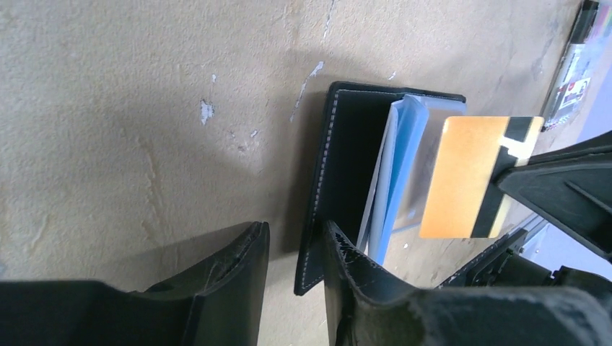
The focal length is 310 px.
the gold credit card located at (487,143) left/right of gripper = right
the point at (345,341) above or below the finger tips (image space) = below
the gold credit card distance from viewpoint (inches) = 7
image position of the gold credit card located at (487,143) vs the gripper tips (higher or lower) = higher
